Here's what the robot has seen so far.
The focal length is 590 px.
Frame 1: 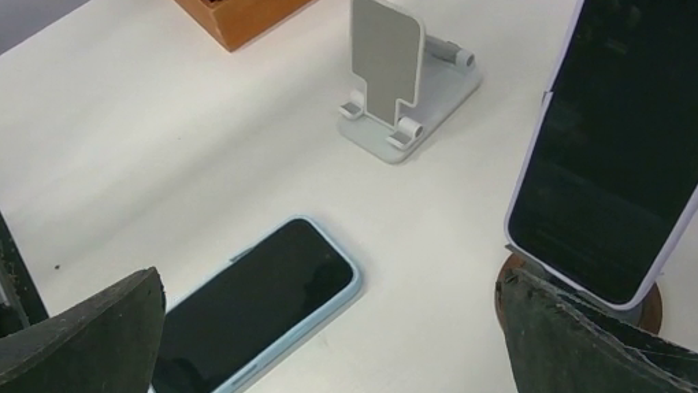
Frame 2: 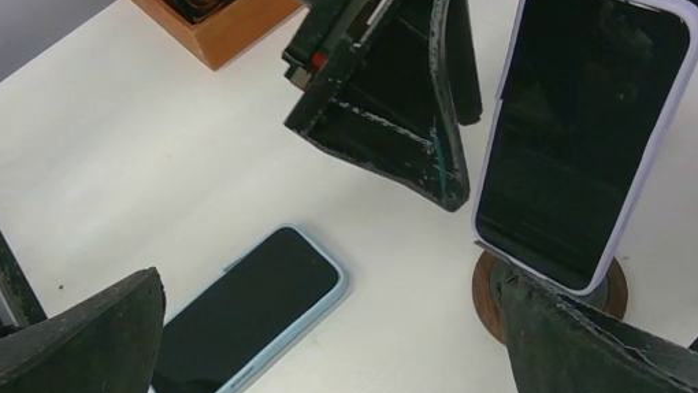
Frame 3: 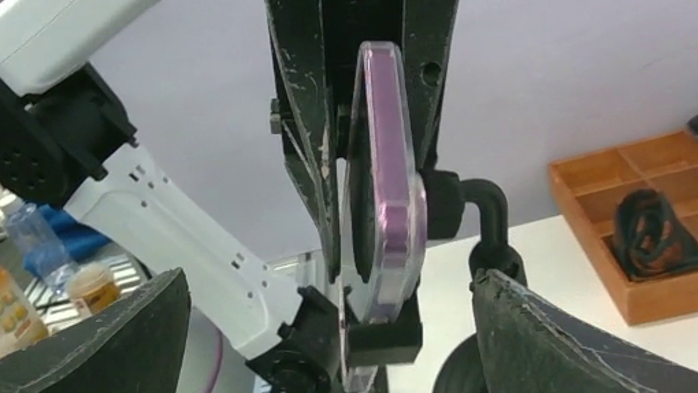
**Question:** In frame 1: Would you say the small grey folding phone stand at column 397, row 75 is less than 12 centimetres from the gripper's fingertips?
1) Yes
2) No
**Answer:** 2) No

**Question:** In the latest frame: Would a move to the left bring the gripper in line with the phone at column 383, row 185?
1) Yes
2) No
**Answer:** 2) No

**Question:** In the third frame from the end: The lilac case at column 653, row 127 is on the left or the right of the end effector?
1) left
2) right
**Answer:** 2) right

